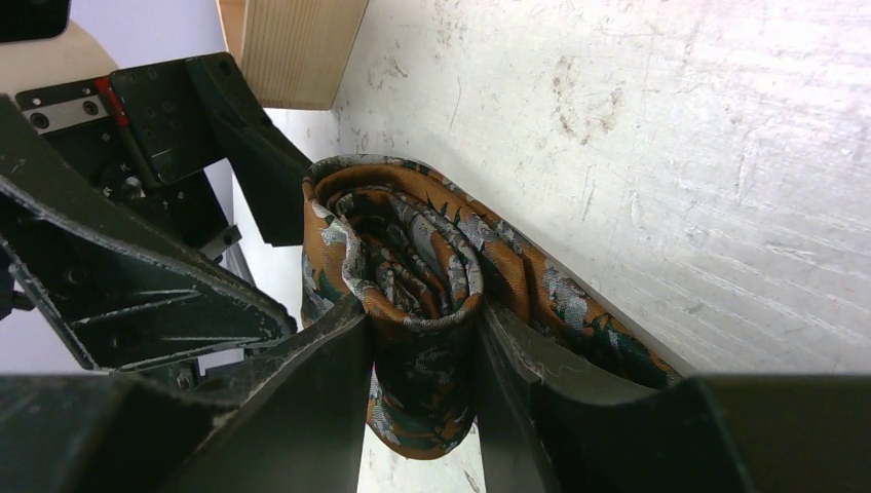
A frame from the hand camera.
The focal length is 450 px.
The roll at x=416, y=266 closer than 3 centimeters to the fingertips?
Yes

